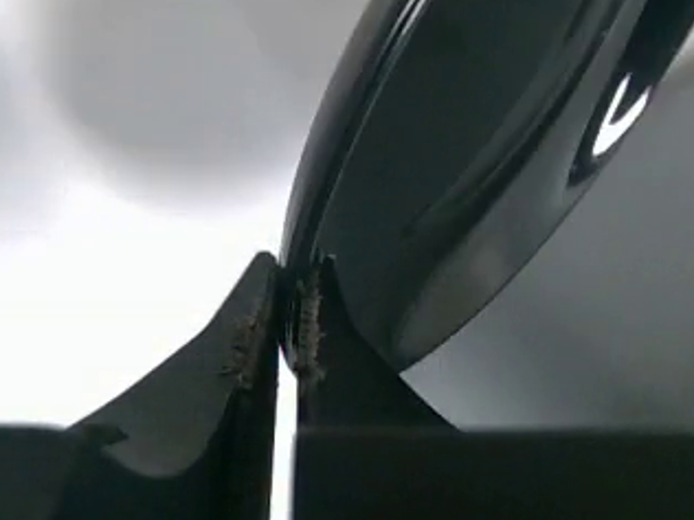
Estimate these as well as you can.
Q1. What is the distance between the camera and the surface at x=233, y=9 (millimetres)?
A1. 242 mm.

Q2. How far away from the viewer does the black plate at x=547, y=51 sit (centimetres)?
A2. 18.7 cm.

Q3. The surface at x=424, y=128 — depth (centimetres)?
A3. 17.1 cm.

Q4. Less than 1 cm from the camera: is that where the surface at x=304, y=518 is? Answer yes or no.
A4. No.

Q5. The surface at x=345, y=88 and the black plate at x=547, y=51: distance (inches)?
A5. 3.4 in.

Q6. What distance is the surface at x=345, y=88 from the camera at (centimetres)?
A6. 11.8 cm.

